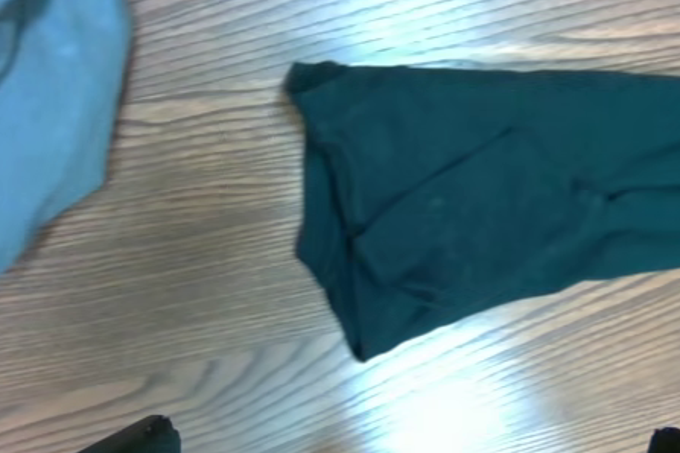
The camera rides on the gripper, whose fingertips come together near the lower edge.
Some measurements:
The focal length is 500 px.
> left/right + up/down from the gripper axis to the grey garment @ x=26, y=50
16.8 cm left, then 6.4 cm up
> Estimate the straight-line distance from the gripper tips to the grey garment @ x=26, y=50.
24.1 cm
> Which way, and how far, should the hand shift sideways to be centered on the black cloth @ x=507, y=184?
6.1 cm right
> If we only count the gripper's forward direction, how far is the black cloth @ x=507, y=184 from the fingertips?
24.8 cm
